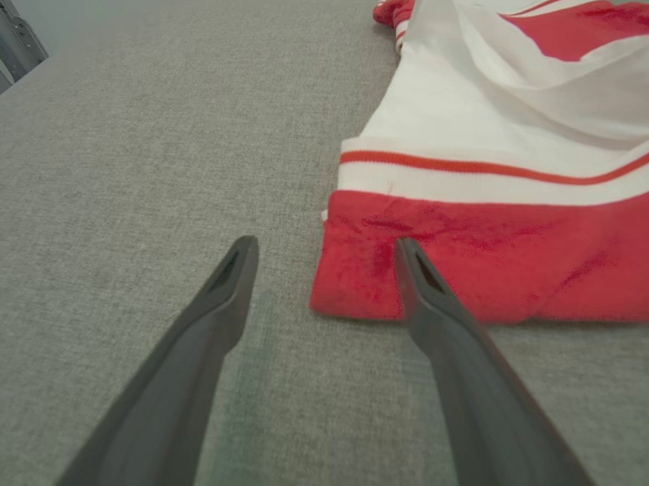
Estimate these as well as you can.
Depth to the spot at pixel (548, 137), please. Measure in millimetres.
139 mm

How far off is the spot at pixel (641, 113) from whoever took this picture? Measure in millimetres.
131 mm

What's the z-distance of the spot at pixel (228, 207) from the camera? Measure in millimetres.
147 mm

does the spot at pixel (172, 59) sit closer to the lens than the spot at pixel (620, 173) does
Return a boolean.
false

